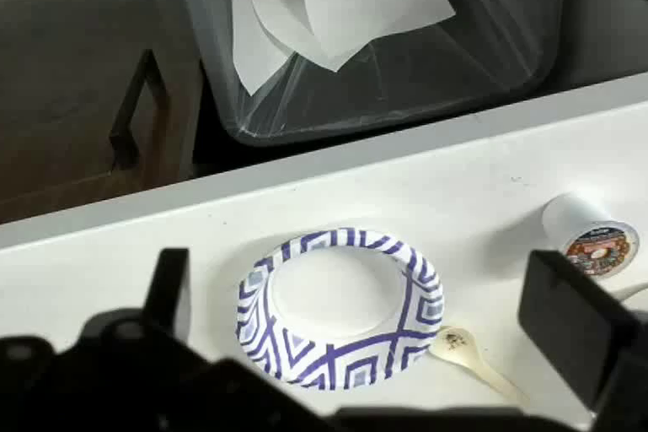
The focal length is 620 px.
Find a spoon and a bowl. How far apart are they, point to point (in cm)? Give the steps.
Spoon: pixel (452, 347), depth ≈ 50.6 cm
Bowl: pixel (340, 296), depth ≈ 47.9 cm
Offset in the image plane ≈ 10.7 cm
Depth offset = 50.6 - 47.9 = 2.7 cm
Straight-line distance = √(offset in the image plane² + depth offset²) = √(10.7² + 2.7²) = 11.0 cm
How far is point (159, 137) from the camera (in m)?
0.63
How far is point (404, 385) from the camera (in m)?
0.54
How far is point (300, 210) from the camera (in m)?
0.44
